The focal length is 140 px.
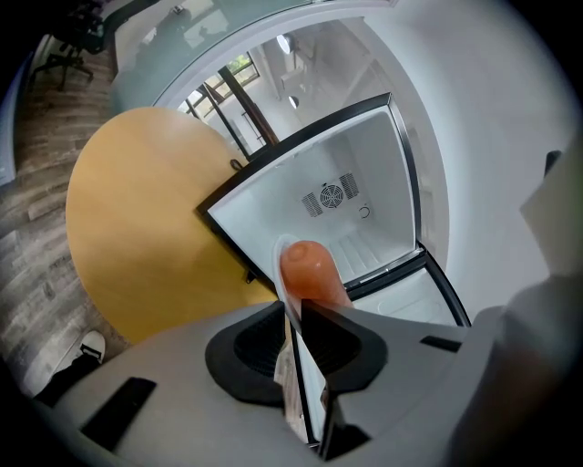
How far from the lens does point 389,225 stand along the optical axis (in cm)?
41.8

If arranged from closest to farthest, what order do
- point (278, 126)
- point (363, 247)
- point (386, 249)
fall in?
point (386, 249) < point (363, 247) < point (278, 126)

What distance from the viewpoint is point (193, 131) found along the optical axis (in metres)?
0.401

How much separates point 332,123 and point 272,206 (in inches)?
13.70

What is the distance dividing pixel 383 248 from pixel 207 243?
0.509m

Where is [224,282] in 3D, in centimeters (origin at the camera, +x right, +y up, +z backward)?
(-15.8, -11.6, -29.4)

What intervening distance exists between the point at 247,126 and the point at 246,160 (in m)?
4.011

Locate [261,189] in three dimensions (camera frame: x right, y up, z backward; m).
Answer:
(-0.105, 0.154, -0.466)

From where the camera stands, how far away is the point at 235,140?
86.5cm

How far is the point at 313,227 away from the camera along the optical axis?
1.786 ft

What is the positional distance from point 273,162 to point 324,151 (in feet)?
0.840

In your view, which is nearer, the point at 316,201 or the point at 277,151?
the point at 277,151

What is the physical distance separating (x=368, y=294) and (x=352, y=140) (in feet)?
1.486

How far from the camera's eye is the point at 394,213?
354 mm

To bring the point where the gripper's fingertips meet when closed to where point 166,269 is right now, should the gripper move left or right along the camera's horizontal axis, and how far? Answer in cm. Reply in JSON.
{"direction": "left", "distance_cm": 22.6}

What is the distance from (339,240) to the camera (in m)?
0.548

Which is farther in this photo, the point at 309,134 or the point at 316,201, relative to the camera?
the point at 316,201

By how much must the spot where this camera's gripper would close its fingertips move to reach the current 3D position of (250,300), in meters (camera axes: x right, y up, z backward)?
(-0.119, -0.127, -0.227)

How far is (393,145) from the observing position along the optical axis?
0.216 metres

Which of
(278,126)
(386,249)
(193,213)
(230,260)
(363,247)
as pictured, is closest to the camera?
(193,213)

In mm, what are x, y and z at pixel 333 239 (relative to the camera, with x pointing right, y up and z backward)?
(177, -27, -564)

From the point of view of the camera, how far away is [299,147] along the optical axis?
0.221 meters

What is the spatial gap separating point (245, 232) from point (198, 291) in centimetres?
18.6

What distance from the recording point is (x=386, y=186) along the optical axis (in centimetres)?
33.0

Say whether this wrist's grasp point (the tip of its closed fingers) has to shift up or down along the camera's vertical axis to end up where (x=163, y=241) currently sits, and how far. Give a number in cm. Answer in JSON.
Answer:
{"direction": "up", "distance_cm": 3.8}

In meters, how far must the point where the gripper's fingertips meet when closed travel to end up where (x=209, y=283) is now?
0.239

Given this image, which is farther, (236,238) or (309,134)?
(236,238)
